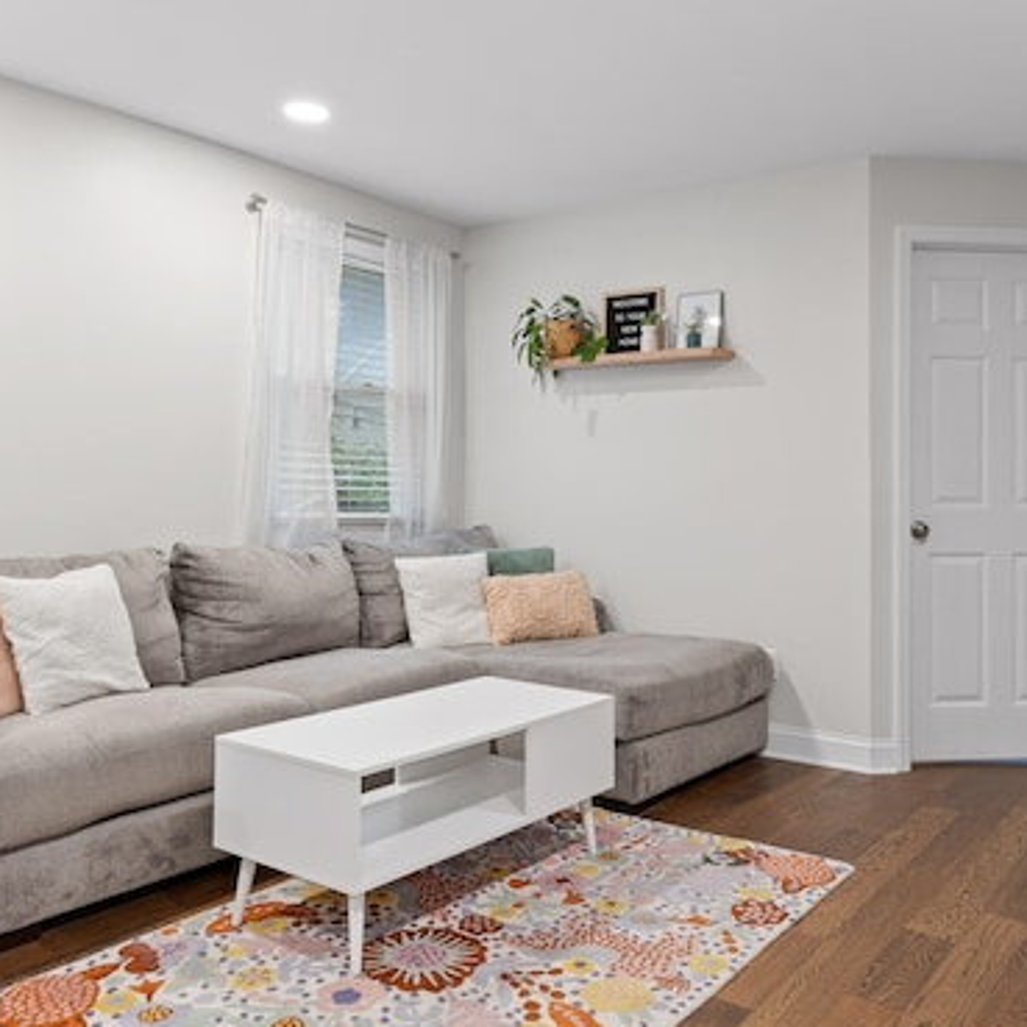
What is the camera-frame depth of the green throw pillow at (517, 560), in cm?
460.9
